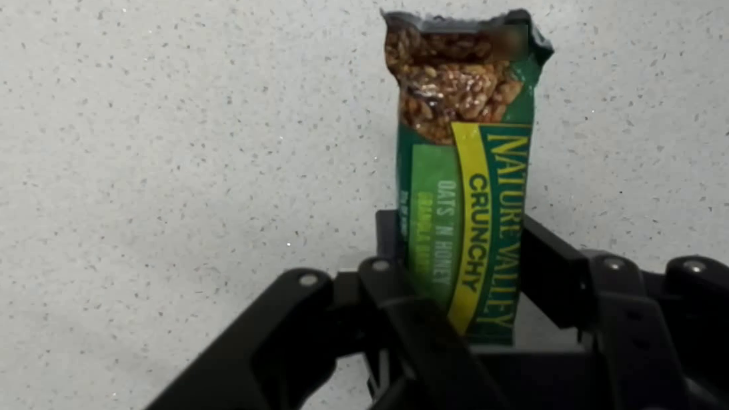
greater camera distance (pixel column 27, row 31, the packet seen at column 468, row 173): Pixel column 27, row 31
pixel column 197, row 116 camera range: 26.0 cm
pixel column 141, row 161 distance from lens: 26.7 cm
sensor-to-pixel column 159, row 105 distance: 26.0 cm
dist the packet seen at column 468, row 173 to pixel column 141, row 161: 20.2 cm
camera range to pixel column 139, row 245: 27.7 cm
